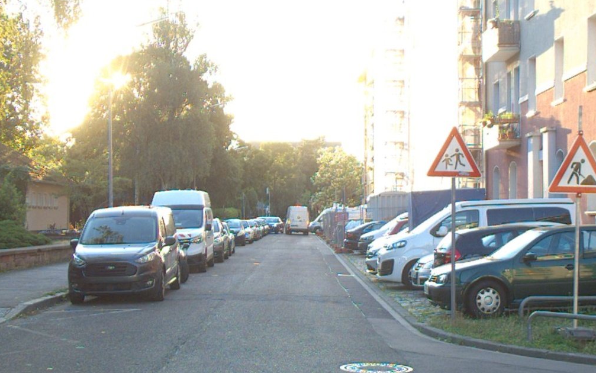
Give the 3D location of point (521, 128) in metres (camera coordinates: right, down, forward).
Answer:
(8.92, -2.23, 38.08)

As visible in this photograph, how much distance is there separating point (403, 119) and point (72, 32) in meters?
48.3

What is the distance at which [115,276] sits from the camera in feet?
57.8

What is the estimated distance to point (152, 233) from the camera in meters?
20.1

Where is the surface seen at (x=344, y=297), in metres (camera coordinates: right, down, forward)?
(0.98, 2.25, 20.21)

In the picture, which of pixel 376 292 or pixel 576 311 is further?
pixel 376 292

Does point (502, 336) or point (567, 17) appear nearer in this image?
point (502, 336)

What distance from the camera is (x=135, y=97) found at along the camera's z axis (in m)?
59.5

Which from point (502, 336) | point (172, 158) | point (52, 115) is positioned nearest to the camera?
point (502, 336)

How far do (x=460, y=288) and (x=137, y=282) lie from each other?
244 inches

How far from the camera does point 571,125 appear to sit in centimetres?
3042

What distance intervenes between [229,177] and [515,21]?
143ft

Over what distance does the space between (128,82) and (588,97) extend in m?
39.4

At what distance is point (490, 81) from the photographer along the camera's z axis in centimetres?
4337

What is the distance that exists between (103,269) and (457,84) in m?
28.2

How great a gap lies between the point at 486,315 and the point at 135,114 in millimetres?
49370

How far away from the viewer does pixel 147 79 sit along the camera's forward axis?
194 ft

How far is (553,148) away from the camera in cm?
3200

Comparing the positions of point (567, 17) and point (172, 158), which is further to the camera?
point (172, 158)

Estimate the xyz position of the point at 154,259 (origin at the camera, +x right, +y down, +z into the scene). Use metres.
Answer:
(-2.73, 1.32, 18.20)

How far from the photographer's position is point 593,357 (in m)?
10.7

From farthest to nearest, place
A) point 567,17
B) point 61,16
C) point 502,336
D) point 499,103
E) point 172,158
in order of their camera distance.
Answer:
point 172,158 > point 499,103 > point 567,17 > point 61,16 > point 502,336

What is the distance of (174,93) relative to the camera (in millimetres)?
59762
